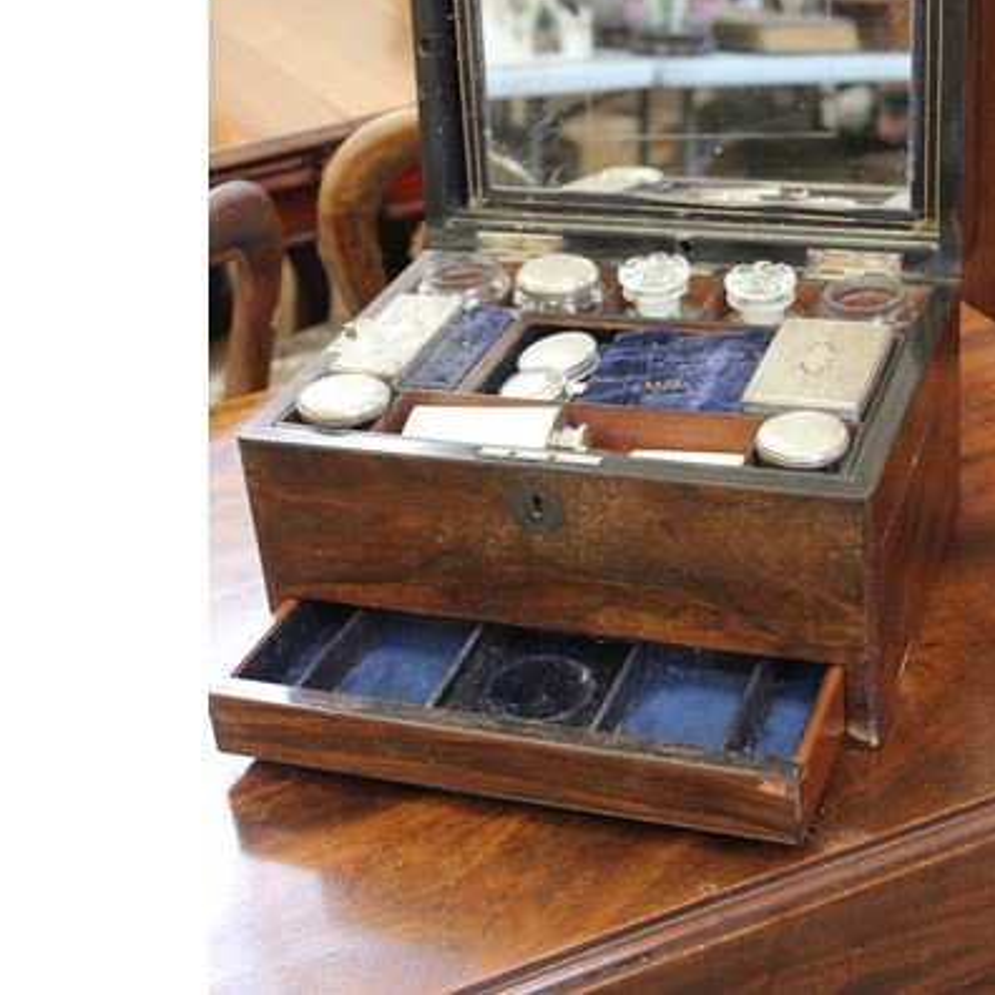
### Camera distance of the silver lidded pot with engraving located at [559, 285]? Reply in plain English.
Looking through the camera, the silver lidded pot with engraving located at [559, 285] is about 1.55 m away.

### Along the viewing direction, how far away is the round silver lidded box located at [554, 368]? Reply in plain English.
Looking through the camera, the round silver lidded box located at [554, 368] is about 1.50 m away.

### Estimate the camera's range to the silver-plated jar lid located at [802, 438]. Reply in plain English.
The range from the camera to the silver-plated jar lid located at [802, 438] is 1.37 m.

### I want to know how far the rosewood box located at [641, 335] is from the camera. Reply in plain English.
The camera's distance to the rosewood box located at [641, 335] comes out to 1.52 m.

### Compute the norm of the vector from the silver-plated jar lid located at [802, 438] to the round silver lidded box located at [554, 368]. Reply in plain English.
Straight-line distance, the silver-plated jar lid located at [802, 438] to the round silver lidded box located at [554, 368]: 0.18 m.

